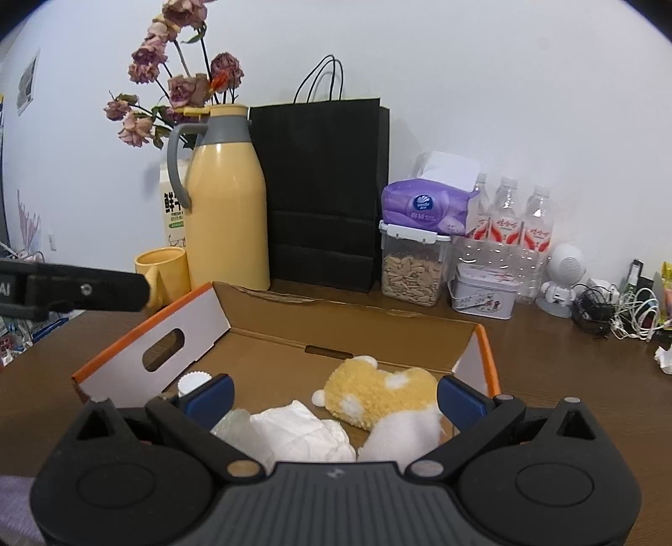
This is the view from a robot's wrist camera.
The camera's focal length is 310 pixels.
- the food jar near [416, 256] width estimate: 10.7 centimeters
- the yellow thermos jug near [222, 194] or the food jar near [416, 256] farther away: the food jar
